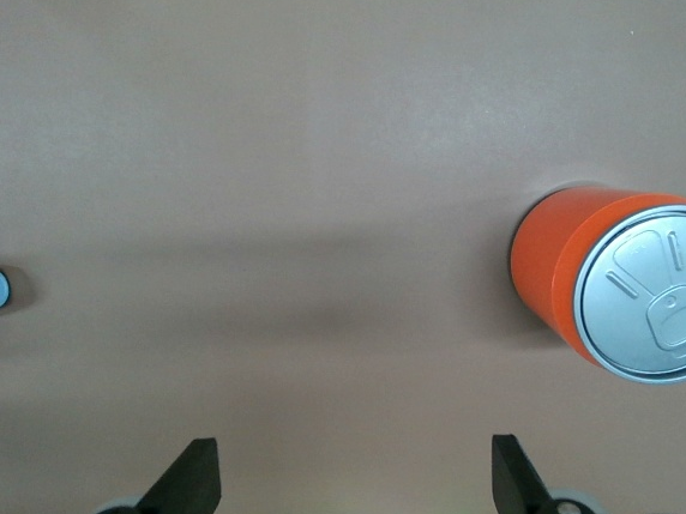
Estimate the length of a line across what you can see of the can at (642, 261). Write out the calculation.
Actual size ≈ 16.6 cm
Endpoints: (593, 363), (674, 196)
Apparent size = √((674 − 593)² + (363 − 196)²) = 186 px
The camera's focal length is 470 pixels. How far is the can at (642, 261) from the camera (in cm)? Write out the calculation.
Depth = focal length × actual size ÷ apparent size = 470 × 16.6 ÷ 186 = 41.9 cm
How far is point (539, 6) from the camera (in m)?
0.543
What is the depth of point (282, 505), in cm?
69.5
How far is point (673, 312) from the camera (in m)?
0.416
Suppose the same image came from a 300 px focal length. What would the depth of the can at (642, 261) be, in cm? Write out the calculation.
Depth = focal length × actual size ÷ apparent size = 300 × 16.6 ÷ 186 = 26.8 cm
